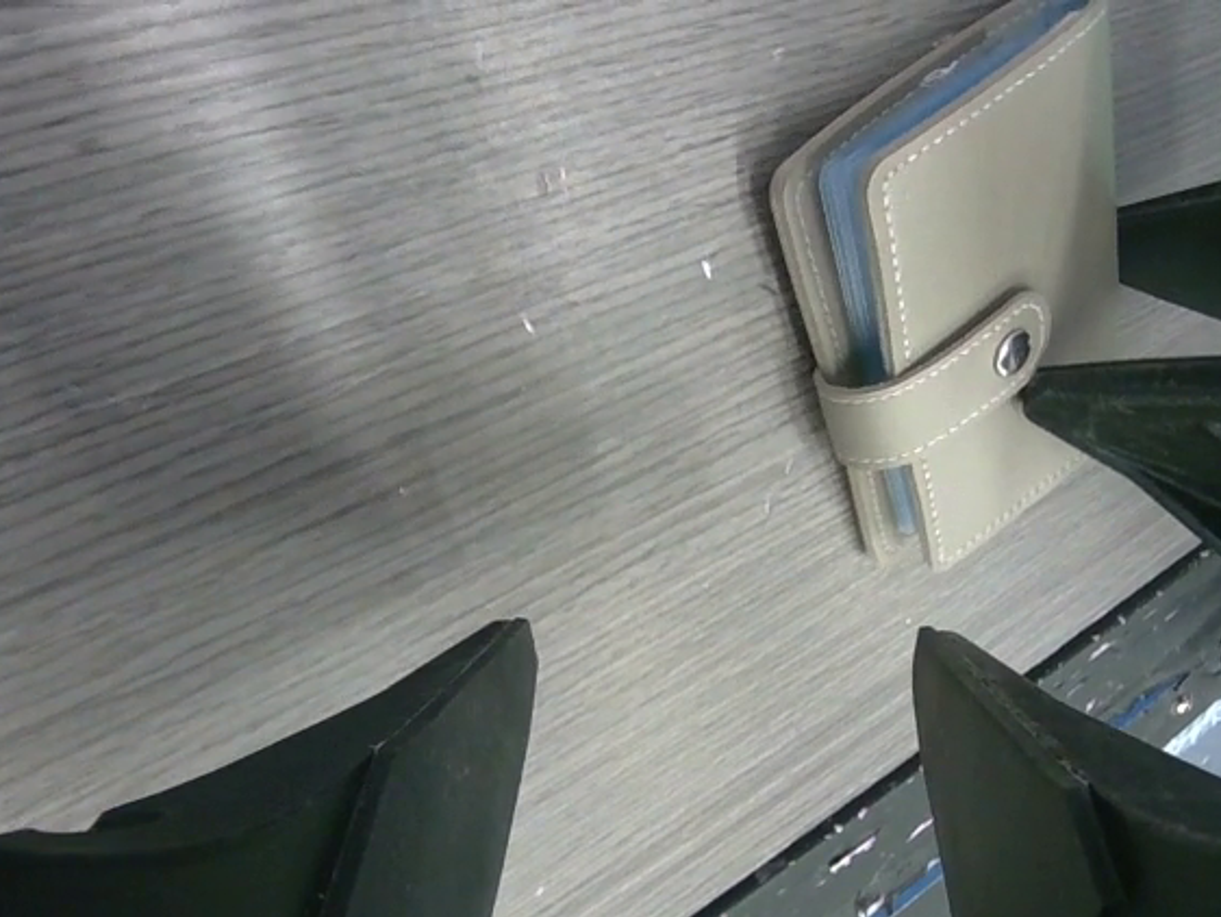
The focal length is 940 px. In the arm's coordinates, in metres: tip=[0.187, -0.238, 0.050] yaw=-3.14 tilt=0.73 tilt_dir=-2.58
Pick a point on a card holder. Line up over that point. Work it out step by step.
Card holder: pixel (943, 196)
Spot straight below the gripper: (593, 541)
Error right in the image: about 0.058 m
Error up in the image: about 0.060 m
Image right, in the arm's axes = (cos(yaw), sin(yaw)) = (cos(-3.14), sin(-3.14)) = (-1.000, -0.002)
Image up, in the arm's axes = (-sin(yaw), cos(yaw)) = (0.002, -1.000)
Move = error right * image right + error up * image up = 0.058 * (-1.000, -0.002) + 0.060 * (0.002, -1.000) = (-0.058, -0.060) m
Goal = tip + move = (0.187, -0.238) + (-0.058, -0.060) = (0.129, -0.298) m
Length of the move = sqrt((-0.058)^2 + (-0.060)^2) = 0.083 m
Already lined up (within 0.02 m)? 0.083 >= 0.02, so no
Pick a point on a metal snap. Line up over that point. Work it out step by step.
Metal snap: pixel (1015, 348)
Spot straight below the gripper: (593, 541)
Error right in the image: about 0.084 m
Error up in the image: about 0.028 m
Image right, in the arm's axes = (cos(yaw), sin(yaw)) = (cos(-3.14), sin(-3.14)) = (-1.000, -0.002)
Image up, in the arm's axes = (-sin(yaw), cos(yaw)) = (0.002, -1.000)
Move = error right * image right + error up * image up = 0.084 * (-1.000, -0.002) + 0.028 * (0.002, -1.000) = (-0.084, -0.028) m
Goal = tip + move = (0.187, -0.238) + (-0.084, -0.028) = (0.103, -0.266) m
Length of the move = sqrt((-0.084)^2 + (-0.028)^2) = 0.089 m
Already lined up (within 0.02 m)? 0.089 >= 0.02, so no
